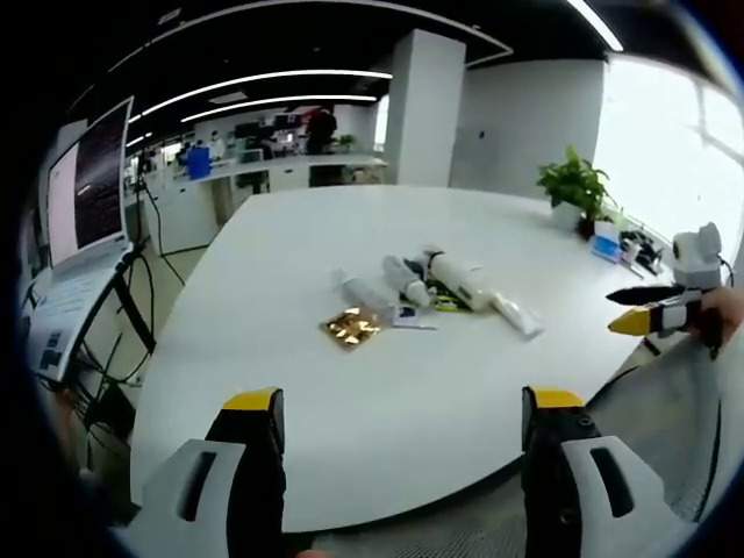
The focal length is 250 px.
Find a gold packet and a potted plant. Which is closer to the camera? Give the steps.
Gold packet: at (355, 324), depth ≈ 32.5 cm
Potted plant: at (572, 183), depth ≈ 80.4 cm
Comparison: 32.5 < 80.4
Answer: gold packet
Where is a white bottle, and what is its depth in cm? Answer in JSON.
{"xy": [401, 278], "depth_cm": 38.4}
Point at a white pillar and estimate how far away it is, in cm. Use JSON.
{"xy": [437, 81], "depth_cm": 208.9}
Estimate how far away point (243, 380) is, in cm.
22.8
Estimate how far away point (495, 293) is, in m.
0.38
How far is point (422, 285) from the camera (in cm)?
37.3
